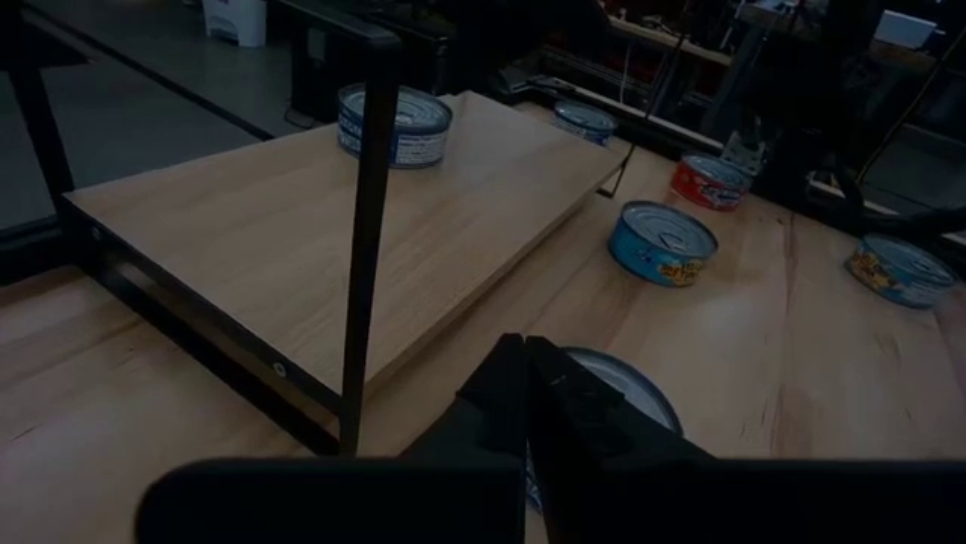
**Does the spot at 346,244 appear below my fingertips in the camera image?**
No.

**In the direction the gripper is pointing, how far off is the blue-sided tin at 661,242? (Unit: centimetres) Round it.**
28

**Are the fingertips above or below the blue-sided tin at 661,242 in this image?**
Below.

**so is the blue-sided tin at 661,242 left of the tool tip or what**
No.

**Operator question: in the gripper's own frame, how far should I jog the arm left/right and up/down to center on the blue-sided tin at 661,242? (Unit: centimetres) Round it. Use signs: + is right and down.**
[13, 5]

